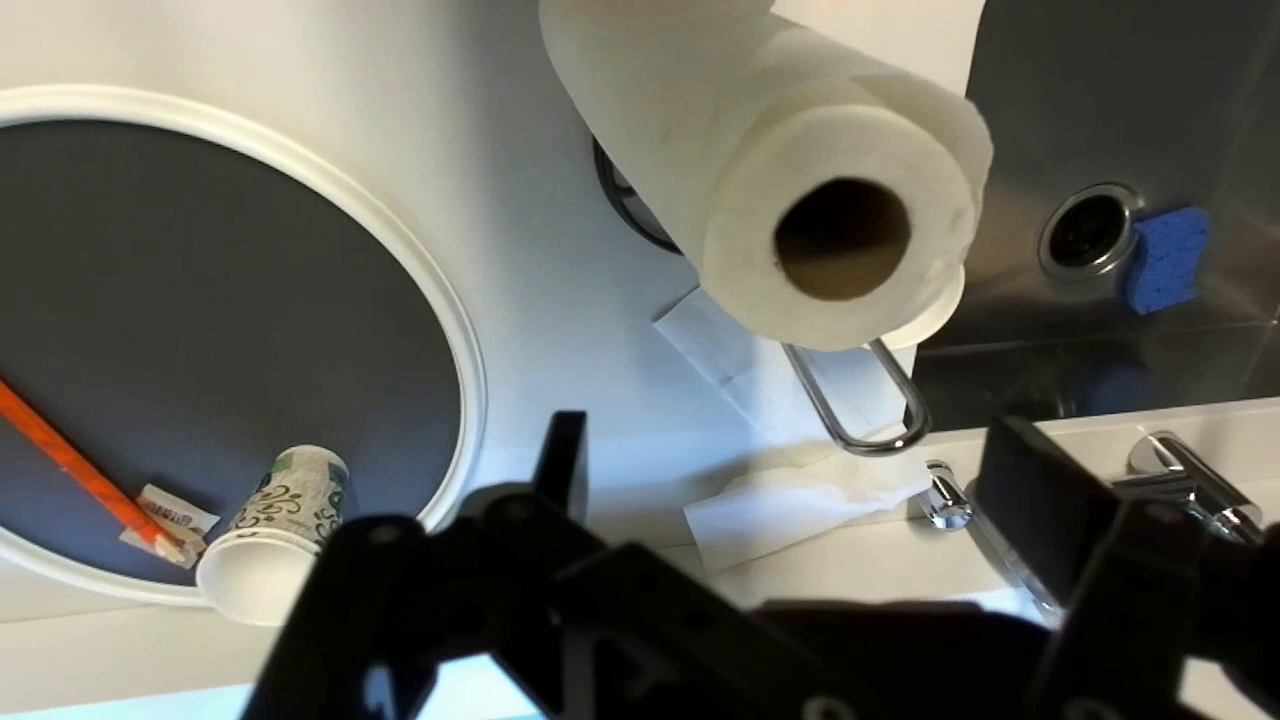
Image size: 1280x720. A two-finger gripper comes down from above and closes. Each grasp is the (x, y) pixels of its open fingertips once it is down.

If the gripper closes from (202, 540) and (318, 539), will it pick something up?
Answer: Yes

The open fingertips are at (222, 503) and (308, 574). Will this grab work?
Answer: Yes

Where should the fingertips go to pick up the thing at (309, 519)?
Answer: [[197, 529], [317, 553]]

